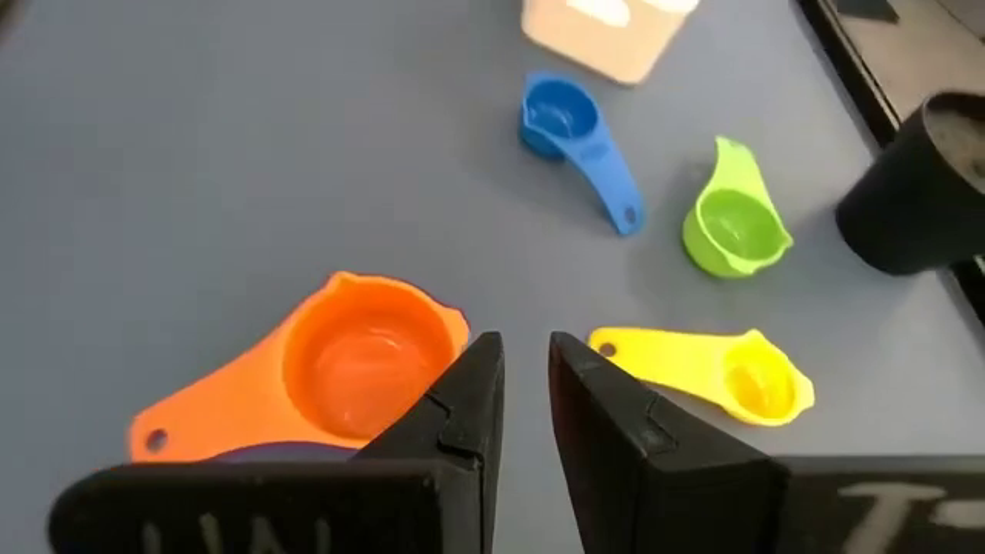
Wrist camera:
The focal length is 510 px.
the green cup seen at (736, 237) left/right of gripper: Right
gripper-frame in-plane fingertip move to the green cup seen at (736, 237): Right by 0.171 meters / down by 0.048 meters
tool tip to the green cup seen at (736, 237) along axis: 0.263 meters
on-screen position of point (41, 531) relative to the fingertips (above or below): Below
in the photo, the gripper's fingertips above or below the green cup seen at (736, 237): Below
